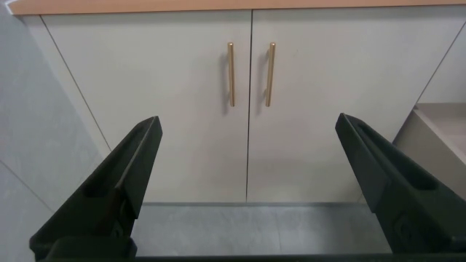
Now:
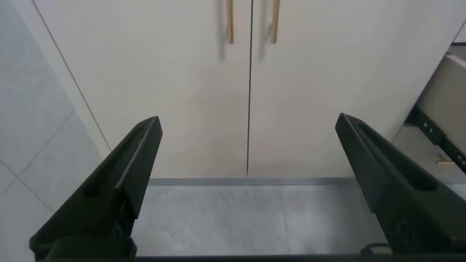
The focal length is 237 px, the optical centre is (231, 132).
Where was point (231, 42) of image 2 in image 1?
[232, 105]
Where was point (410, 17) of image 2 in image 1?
[381, 85]
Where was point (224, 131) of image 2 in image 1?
[226, 166]
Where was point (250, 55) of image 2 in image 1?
[249, 112]
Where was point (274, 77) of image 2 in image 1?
[269, 127]
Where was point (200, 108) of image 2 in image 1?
[205, 150]
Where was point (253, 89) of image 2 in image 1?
[251, 135]
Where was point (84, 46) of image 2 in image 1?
[109, 105]
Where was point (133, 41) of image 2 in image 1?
[150, 102]
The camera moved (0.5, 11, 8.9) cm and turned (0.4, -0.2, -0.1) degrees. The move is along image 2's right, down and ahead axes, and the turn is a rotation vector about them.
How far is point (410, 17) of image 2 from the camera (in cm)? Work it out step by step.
In image 1: (381, 85)
Lens distortion: small
Without the rotation = (381, 85) rotated by (-0.4, 0.2, 0.1) degrees = (382, 87)
Shift in y = 87 - 17 = 70 px
Pixels from centre = 87 - 132 = -45 px
Depth = (focal length * move down - pixels from centre * move ahead) / shift = (237 * 11 - (-45) * 8.9) / 70 = (2607 - (-400.5)) / 70 = 3007.5 / 70 = 43.0 cm
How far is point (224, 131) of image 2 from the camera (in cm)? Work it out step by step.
In image 1: (226, 166)
Lens distortion: small
Without the rotation = (226, 166) rotated by (-0.4, 0.2, 0.1) degrees = (227, 168)
Shift in y = 168 - 131 = 37 px
Pixels from centre = 168 - 132 = 36 px
Depth = (focal length * move down - pixels from centre * move ahead) / shift = (237 * 11 - 36 * 8.9) / 37 = (2607 - 320.4) / 37 = 2286.6 / 37 = 61.8 cm
